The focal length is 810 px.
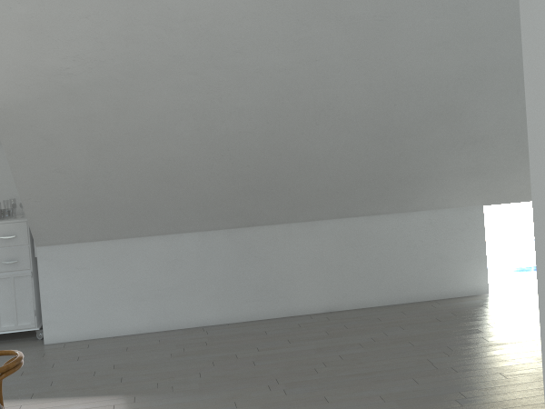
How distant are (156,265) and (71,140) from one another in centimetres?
186

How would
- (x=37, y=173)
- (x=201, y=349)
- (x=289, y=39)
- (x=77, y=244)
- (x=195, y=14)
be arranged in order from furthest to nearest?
1. (x=77, y=244)
2. (x=201, y=349)
3. (x=37, y=173)
4. (x=289, y=39)
5. (x=195, y=14)

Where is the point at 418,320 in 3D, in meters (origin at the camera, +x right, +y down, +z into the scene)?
(1.33, 1.05, 7.37)

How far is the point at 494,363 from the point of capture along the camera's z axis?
5.93 meters

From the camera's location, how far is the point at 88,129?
20.2 ft

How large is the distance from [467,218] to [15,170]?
436 cm

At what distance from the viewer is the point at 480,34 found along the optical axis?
231 inches

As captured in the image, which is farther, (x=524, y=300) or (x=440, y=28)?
(x=524, y=300)

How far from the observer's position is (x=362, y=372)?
598 centimetres

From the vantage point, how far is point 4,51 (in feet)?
17.5

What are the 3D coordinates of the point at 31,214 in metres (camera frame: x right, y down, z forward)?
(-2.08, 0.09, 7.05)

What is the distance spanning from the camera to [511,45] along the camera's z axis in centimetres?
605

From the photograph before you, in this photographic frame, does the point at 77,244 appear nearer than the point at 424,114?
No

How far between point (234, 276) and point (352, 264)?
117 cm

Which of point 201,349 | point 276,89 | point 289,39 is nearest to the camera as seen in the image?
point 289,39

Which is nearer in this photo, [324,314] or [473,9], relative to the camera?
[473,9]

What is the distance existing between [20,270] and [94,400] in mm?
2316

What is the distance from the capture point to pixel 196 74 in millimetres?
5809

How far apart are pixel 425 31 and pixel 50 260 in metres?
4.04

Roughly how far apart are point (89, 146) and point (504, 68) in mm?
3333

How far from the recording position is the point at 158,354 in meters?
6.92

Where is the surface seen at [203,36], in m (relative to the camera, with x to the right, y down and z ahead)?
(-0.48, -1.15, 5.48)

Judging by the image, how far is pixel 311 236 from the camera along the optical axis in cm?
790
